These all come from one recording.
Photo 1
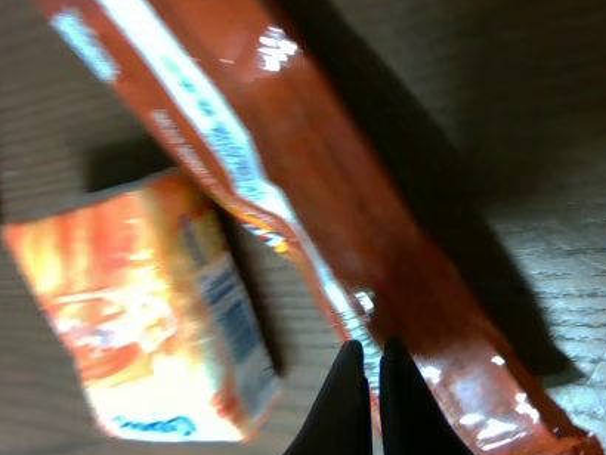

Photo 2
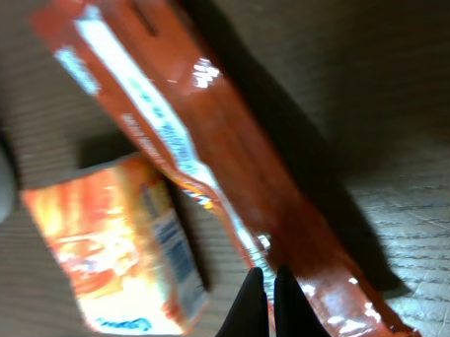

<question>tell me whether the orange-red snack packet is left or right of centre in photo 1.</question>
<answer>Left</answer>
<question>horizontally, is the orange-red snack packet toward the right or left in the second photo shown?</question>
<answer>Left</answer>
